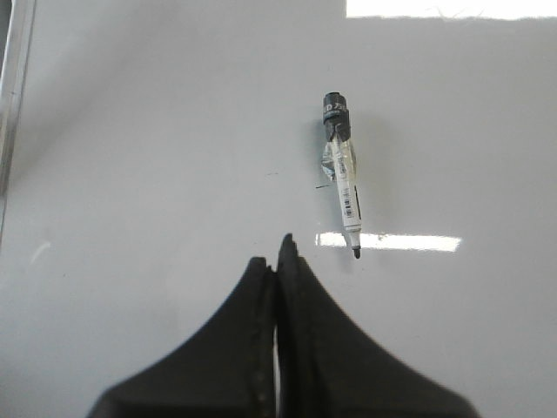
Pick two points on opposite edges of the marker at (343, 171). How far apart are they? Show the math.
Real span ≈ 13.6 cm
Endpoints: (332, 92), (355, 257)
Span in pixels = √((355 − 332)² + (257 − 92)²) = 167 px
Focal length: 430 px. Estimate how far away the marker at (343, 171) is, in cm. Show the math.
Distance from the camera = focal length × real span ÷ span in pixels = 430 × 13.6 ÷ 167 = 35.0 cm
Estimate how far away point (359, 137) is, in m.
0.377
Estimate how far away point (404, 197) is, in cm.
36.8
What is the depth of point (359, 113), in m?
0.380
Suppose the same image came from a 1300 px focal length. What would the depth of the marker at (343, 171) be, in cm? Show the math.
Distance from the camera = focal length × real span ÷ span in pixels = 1300 × 13.6 ÷ 167 = 105.9 cm
